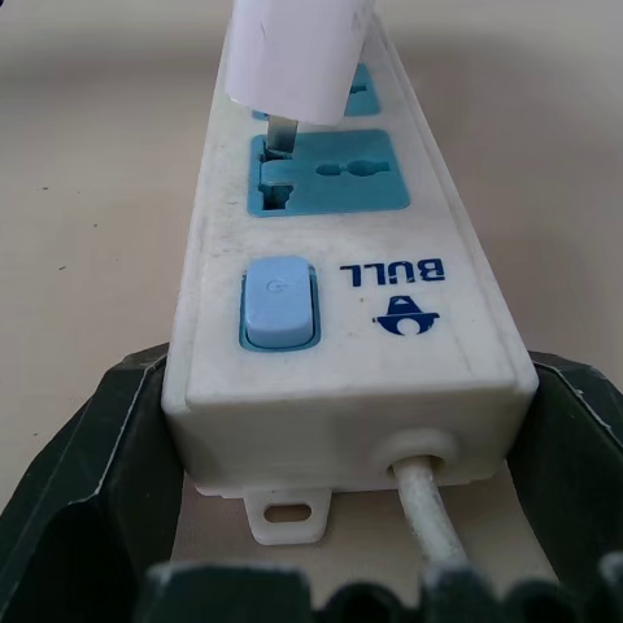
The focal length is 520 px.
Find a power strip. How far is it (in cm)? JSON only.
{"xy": [347, 343], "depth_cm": 7.6}
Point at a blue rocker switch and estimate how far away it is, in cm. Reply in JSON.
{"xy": [277, 282], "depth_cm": 8.2}
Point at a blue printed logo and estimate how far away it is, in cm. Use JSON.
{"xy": [401, 305], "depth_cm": 8.1}
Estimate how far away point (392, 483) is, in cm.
8.6
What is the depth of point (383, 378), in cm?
7.2
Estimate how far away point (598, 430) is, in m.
0.064
